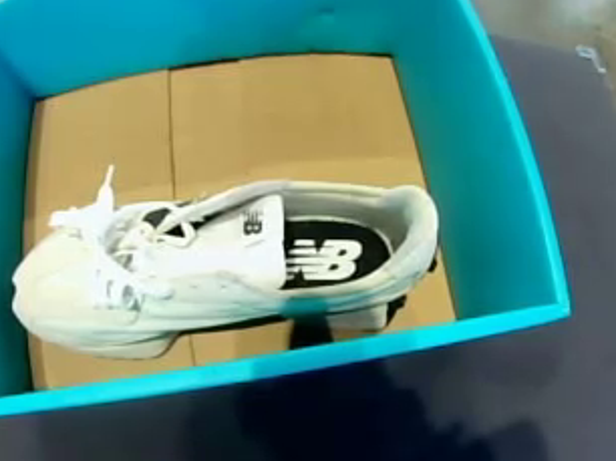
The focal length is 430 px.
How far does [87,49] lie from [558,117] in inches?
18.85

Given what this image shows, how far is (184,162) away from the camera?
0.34 meters

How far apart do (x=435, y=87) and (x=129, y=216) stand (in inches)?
9.66

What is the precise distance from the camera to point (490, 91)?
0.809ft

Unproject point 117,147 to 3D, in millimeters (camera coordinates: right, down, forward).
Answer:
(-165, -79, 343)

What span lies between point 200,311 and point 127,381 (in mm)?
64

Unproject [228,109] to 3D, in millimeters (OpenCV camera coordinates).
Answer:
(-69, -109, 362)

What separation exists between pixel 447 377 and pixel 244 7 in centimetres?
34.9

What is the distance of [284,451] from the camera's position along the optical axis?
286 mm

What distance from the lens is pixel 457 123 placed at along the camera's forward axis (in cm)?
29.4

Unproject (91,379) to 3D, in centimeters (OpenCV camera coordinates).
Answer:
(-17.2, 10.7, 28.6)

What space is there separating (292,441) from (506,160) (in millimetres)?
249

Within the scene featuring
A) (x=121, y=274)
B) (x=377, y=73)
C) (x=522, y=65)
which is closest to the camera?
(x=121, y=274)

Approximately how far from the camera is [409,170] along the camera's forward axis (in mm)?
361

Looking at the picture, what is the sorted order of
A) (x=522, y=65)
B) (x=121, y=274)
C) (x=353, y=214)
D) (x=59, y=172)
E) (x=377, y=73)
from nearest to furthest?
(x=121, y=274), (x=353, y=214), (x=59, y=172), (x=377, y=73), (x=522, y=65)

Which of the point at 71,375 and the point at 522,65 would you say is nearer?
the point at 71,375

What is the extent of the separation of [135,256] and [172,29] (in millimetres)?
216

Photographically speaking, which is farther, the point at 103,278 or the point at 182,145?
the point at 182,145

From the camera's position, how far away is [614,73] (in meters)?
1.59

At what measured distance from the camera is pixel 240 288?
0.677 feet

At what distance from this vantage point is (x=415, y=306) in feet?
1.07

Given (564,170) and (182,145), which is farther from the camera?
(564,170)

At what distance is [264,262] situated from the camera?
0.21m
